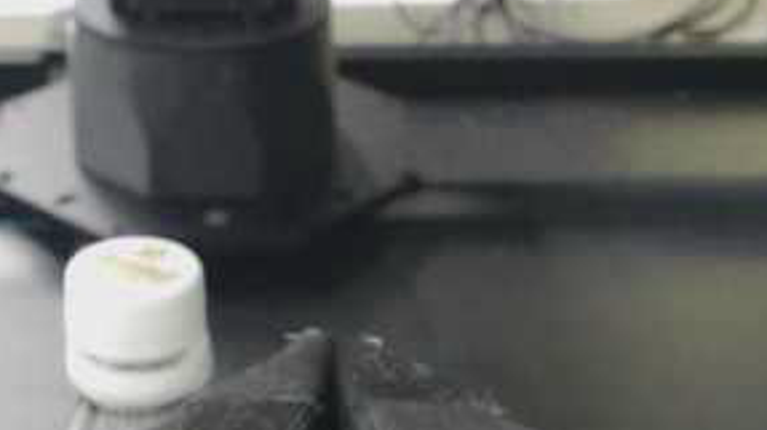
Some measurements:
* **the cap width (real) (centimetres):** 3
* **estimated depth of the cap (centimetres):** 38
